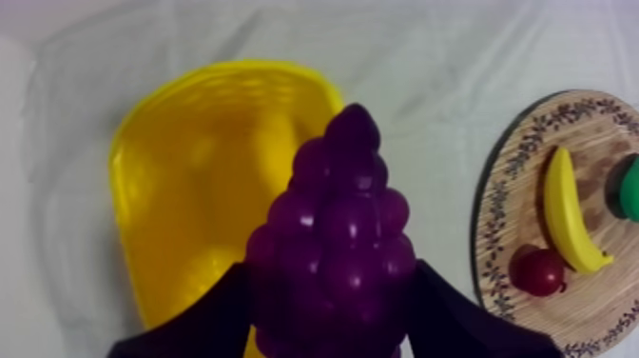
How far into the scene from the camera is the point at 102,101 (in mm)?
368

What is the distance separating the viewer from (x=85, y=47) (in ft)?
1.20

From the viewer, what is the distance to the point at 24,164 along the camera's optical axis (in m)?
0.37

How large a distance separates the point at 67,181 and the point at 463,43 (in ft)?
1.59

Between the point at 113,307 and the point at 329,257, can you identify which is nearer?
the point at 329,257

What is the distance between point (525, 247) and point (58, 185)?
0.55 meters

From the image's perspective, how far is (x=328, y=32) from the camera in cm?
36.4

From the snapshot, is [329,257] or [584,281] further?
[584,281]

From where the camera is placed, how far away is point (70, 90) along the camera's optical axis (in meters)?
0.37

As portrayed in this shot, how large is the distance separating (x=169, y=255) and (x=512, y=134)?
13.82 inches

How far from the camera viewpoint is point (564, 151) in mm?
324

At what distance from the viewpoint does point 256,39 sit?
14.46 inches

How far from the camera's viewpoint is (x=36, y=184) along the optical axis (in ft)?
1.22

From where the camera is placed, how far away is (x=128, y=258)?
9.71 inches

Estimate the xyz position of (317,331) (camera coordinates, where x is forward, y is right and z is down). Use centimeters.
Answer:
(10.3, -0.1, 4.4)

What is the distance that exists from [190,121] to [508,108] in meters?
0.32

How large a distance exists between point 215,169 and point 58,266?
26.0 centimetres

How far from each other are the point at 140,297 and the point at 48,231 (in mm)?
245

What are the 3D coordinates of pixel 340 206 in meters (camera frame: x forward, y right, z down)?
(0.108, 0.006, 0.007)

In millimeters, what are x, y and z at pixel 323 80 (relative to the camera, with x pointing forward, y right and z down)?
(240, 3, -68)

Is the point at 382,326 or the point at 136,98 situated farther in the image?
the point at 136,98
